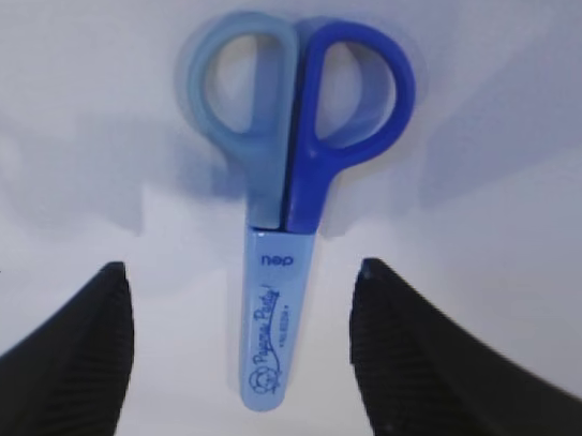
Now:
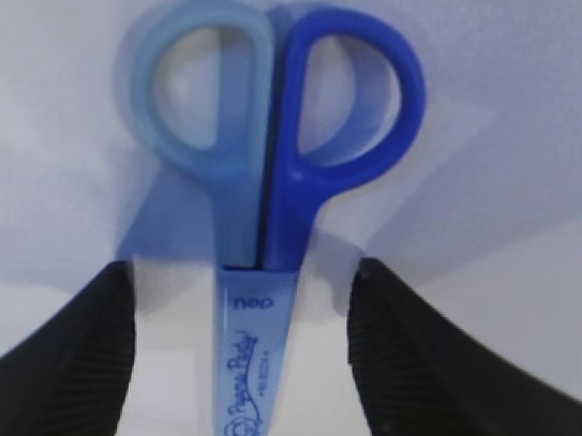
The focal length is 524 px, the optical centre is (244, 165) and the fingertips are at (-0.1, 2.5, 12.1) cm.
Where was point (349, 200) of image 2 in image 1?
[357, 180]
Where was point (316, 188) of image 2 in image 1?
[329, 164]
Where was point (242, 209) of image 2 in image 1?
[270, 180]
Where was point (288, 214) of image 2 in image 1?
[307, 186]
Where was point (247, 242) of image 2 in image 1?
[273, 207]
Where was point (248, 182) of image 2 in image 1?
[275, 159]
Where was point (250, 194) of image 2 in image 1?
[277, 168]
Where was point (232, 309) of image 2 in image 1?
[259, 263]
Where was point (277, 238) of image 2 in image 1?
[297, 205]
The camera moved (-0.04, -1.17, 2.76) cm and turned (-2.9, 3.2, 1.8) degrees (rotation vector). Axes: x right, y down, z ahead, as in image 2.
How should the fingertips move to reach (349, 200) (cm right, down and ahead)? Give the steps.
In image 1: (357, 180)
Lens distortion: small
Corrected for the turn = (357, 180) rotated by (2.9, -3.2, -1.8) degrees = (327, 150)
Shift in y = 150 − 200 = -50 px
Pixels from centre = 150 − 165 = -15 px
Depth = (focal length × move down − pixels from centre × move ahead) ÷ shift = (524 × (-1.17) − (-15) × 2.76) ÷ (-50) = (-613.08 − (-41.4)) ÷ (-50) = -571.68 ÷ (-50) = 11.4 cm
Right of the camera = (x − centre x) × depth ÷ focal length = (349 − 244) × 11.4 ÷ 524 = 2.3 cm
Down from the camera = (y − centre y) × depth ÷ focal length = (200 − 165) × 11.4 ÷ 524 = 0.8 cm
Offset = (right, down, depth) − fingertips = (2.3, 0.8, 11.4) − (-0.1, 2.5, 12.1) = (2.4, -1.7, -0.7) cm
If I closed now, would that point be between the fingertips? no
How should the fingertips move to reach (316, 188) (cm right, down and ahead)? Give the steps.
In image 1: (329, 164)
Lens distortion: small
Corrected for the turn = (329, 164) rotated by (2.9, -3.2, -1.8) degrees = (299, 135)
Shift in y = 135 − 188 = -53 px
Pixels from centre = 135 − 165 = -30 px
Depth = (focal length × move down − pixels from centre × move ahead) ÷ shift = (524 × (-1.17) − (-30) × 2.76) ÷ (-53) = (-613.08 − (-82.8)) ÷ (-53) = -530.28 ÷ (-53) = 10.0 cm
Right of the camera = (x − centre x) × depth ÷ focal length = (316 − 244) × 10.0 ÷ 524 = 1.4 cm
Down from the camera = (y − centre y) × depth ÷ focal length = (188 − 165) × 10.0 ÷ 524 = 0.4 cm
Offset = (right, down, depth) − fingertips = (1.4, 0.4, 10.0) − (-0.1, 2.5, 12.1) = (1.5, -2.1, -2.1) cm
If I closed now, would that point be between the fingertips? no
